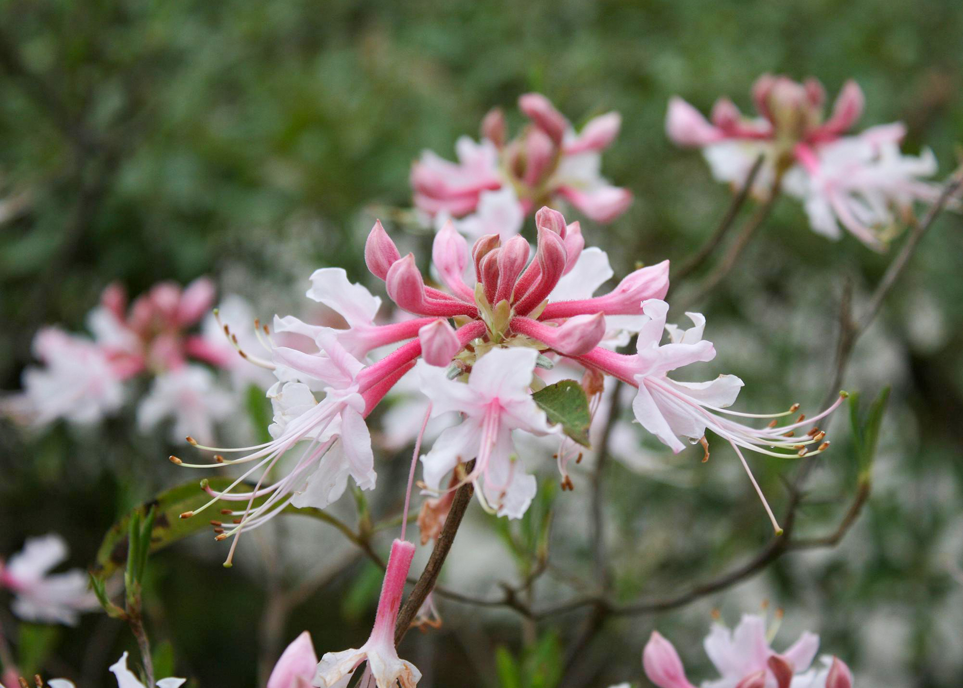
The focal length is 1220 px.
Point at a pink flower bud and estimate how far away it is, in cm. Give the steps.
Location: (545, 271)
Endpoints: (525, 314), (557, 234)
Span in the image = √((557 - 525)² + (314 - 234)²) = 86 px
Physical span ≈ 1.4 cm
Depth = focal length · physical span / span in the image = 1220 · 1.4 / 86 = 19.9 cm
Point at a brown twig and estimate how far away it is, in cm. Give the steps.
Location: (435, 558)
Endpoints: (397, 643), (474, 462)
Span in the image = √((474 - 397)² + (643 - 462)²) = 197 px
Physical span ≈ 3.1 cm
Depth = focal length · physical span / span in the image = 1220 · 3.1 / 197 = 19.2 cm
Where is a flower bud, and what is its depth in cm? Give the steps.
Location: (450, 254)
Endpoints: (447, 222), (453, 290)
Span in the image = √((453 - 447)² + (290 - 222)²) = 68 px
Physical span ≈ 1.2 cm
Depth = focal length · physical span / span in the image = 1220 · 1.2 / 68 = 21.5 cm
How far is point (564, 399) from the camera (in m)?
0.181
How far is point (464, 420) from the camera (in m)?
0.192
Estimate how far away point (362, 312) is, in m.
0.207
